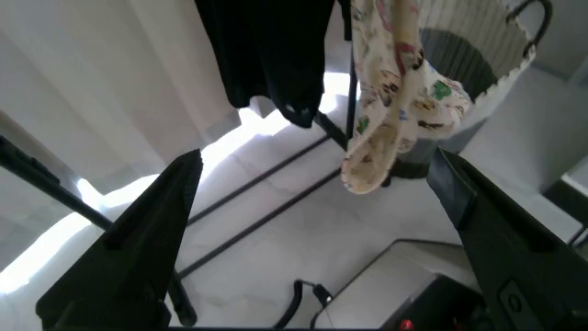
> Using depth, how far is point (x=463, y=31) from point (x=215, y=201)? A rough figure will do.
92 centimetres
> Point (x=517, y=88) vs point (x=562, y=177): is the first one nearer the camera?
No
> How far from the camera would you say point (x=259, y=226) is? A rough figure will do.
91 centimetres
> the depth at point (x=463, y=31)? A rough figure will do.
88 centimetres
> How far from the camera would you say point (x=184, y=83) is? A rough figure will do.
94 centimetres
